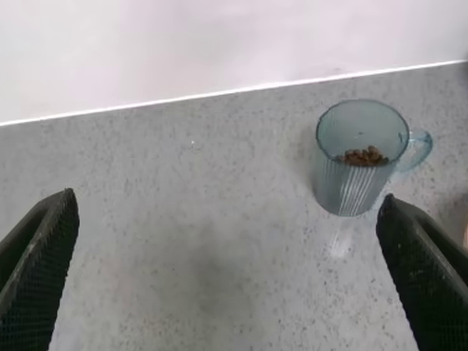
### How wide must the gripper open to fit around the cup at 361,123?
Maybe 11.3 centimetres.

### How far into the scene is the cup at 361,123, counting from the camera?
Roughly 41.6 centimetres from the viewpoint.

